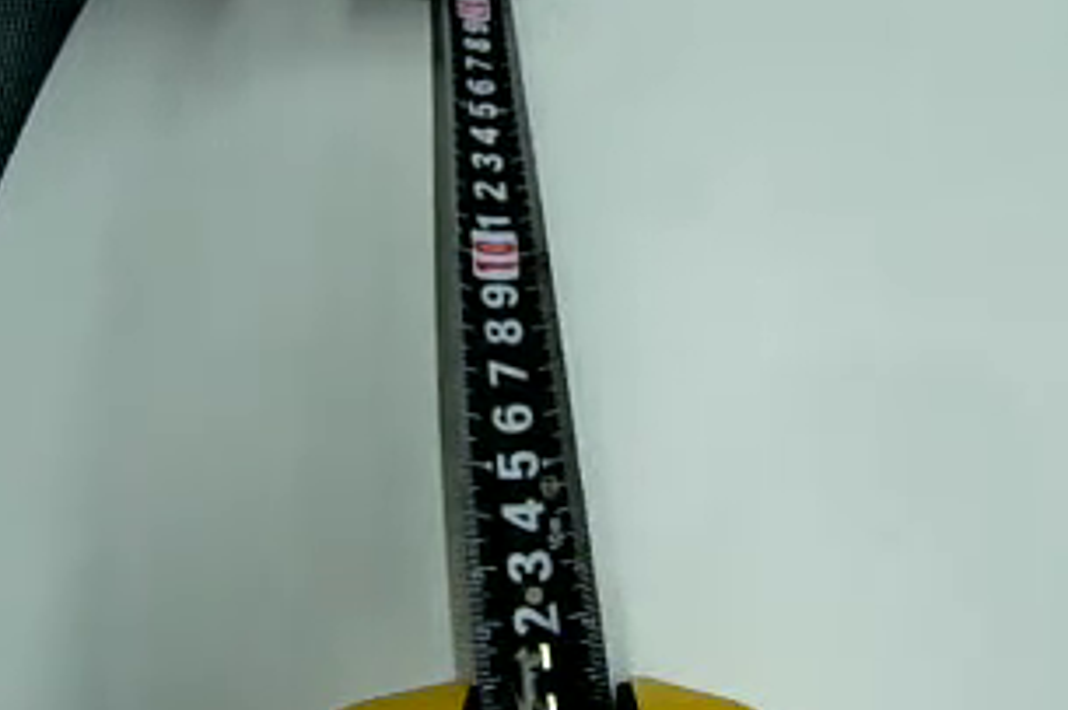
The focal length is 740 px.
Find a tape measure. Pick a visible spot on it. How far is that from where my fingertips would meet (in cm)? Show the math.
Where the fingertips would meet: pixel (572, 654), depth ≈ 12.5 cm
Tape measure: pixel (534, 652), depth ≈ 11.6 cm
Forward = object depth - fingertip depth = 11.6 - 12.5 = -0.9 cm
Right of the fingertips ≈ -0.7 cm
Down from the fingertips ≈ -0.5 cm
Distance = √(forward² + right² + down²) = √((-0.9)² + (-0.7)² + (-0.5)²) = 1.2 cm
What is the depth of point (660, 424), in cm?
15.8
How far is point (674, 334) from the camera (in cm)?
16.9
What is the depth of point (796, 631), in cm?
13.5
